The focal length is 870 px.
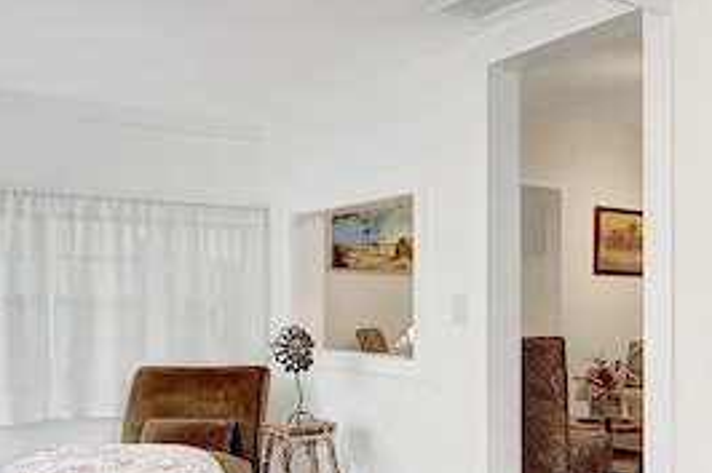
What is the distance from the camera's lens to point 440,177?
13.3 feet

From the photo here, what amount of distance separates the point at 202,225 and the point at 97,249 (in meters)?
0.61

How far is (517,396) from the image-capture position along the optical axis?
3725mm

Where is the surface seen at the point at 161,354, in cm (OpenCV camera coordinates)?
(-112, 71, 536)

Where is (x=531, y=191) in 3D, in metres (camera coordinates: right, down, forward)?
(1.25, -0.32, 6.05)

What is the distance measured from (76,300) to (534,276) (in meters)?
3.13

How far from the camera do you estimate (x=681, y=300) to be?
2.70 metres

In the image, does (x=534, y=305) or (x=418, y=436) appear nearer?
(x=418, y=436)

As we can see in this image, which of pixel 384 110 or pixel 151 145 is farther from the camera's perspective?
pixel 151 145

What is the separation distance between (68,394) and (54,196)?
3.60 feet

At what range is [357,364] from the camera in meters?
4.65

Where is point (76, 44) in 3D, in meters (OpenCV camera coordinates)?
(-1.20, -0.84, 4.20)

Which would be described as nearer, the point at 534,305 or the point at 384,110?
the point at 384,110

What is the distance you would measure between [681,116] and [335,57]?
6.34 ft

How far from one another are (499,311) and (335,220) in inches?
113

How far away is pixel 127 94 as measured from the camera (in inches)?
200

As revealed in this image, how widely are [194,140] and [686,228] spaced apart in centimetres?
358

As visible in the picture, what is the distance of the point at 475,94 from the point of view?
3.82 m

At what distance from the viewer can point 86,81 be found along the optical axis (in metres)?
4.84

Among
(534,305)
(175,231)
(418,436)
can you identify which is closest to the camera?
(418,436)

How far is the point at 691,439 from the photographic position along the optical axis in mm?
2634

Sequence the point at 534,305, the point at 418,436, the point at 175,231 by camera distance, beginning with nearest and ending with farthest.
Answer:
the point at 418,436 < the point at 175,231 < the point at 534,305

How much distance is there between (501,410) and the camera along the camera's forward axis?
3667mm
